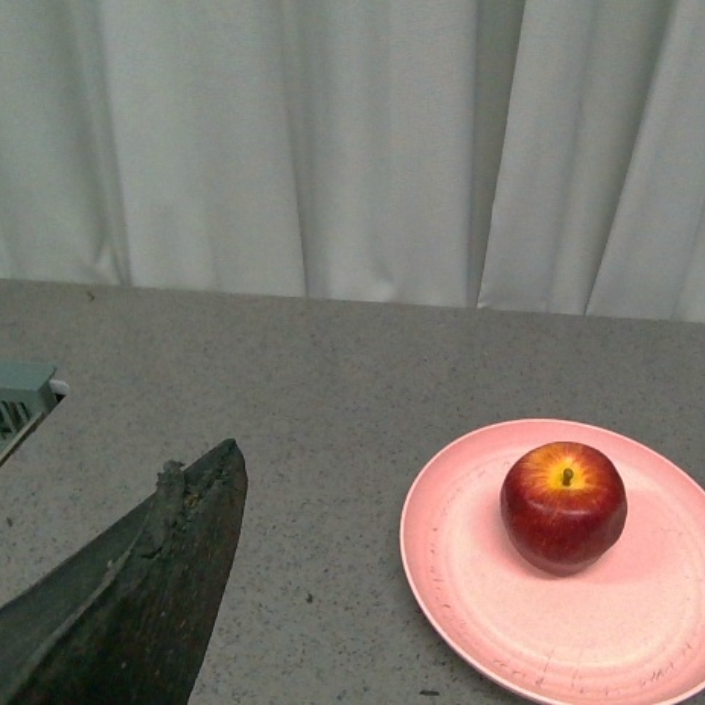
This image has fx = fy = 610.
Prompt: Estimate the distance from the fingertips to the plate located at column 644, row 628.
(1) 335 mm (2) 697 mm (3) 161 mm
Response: (1)

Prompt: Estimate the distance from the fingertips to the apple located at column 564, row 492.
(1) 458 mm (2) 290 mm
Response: (2)

